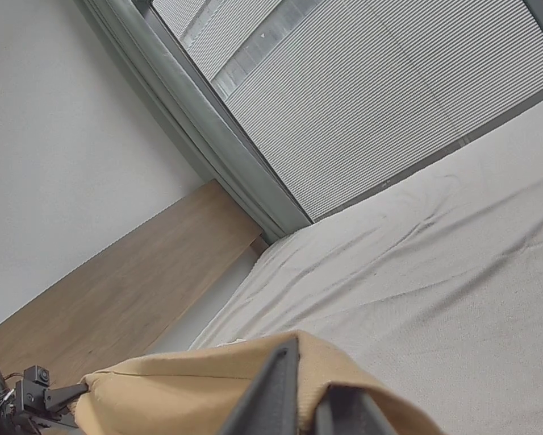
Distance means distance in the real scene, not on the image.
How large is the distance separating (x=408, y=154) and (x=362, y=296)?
30.91 inches

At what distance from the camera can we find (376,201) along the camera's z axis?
42.20 inches

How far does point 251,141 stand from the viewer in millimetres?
1505

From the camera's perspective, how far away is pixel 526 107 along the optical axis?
2.693ft

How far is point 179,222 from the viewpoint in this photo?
4.360 feet

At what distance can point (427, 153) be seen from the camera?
43.13 inches

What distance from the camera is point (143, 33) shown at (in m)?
1.291

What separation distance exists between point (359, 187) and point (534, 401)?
1176mm

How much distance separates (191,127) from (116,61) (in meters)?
0.662

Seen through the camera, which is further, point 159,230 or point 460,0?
point 159,230

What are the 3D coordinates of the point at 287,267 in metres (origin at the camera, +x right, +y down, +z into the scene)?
(0.058, 0.191, 1.119)

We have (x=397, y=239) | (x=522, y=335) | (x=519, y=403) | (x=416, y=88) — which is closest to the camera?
(x=519, y=403)

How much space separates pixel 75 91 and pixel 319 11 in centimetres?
124.9

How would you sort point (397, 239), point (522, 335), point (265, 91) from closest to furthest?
point (522, 335) → point (397, 239) → point (265, 91)

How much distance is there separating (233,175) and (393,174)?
2.523 feet

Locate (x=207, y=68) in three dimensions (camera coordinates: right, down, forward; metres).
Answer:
(-0.354, -0.780, 1.439)

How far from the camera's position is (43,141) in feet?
3.576

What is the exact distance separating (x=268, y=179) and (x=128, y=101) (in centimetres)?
90.2

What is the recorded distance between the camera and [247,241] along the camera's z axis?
59.75 inches

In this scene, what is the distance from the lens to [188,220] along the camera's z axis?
136.2 cm

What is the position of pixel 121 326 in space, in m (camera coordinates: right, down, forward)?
(-0.540, 0.394, 0.987)

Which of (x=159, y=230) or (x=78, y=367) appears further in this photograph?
(x=159, y=230)
